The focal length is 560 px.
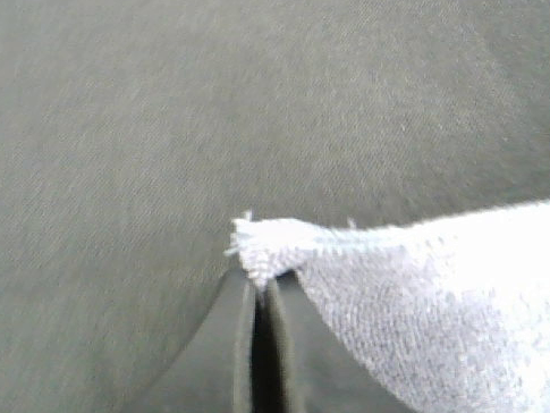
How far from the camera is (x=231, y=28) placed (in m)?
0.336

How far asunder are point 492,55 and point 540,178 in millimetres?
85

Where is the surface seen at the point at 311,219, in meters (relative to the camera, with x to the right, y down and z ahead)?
(0.017, 0.006, 0.268)

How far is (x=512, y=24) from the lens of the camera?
0.335m

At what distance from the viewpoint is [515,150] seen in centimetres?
28.8

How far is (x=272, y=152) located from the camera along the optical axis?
0.946 feet

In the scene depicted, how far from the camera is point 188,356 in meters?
0.084

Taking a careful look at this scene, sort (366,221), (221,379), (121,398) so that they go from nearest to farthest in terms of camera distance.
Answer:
(221,379) → (121,398) → (366,221)

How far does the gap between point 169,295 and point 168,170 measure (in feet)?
0.218

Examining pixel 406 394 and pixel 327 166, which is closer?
pixel 406 394

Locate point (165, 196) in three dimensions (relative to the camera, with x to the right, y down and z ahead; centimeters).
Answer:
(-5.4, -0.5, 27.5)

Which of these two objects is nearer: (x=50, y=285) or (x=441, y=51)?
(x=50, y=285)

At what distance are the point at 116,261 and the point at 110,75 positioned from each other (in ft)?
0.389

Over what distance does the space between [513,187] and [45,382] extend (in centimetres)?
22.7

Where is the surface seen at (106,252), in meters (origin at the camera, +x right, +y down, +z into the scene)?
(-0.078, 0.021, 0.260)

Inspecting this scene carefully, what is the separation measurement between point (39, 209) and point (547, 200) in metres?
0.244

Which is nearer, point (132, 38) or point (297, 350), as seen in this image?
point (297, 350)

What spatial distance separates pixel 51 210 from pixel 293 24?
0.178 m

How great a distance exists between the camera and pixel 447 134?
294 mm

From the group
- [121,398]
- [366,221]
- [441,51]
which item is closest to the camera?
[121,398]

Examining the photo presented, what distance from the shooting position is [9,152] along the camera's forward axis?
288 mm

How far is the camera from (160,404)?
0.235 feet

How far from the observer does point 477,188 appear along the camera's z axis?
0.906 ft
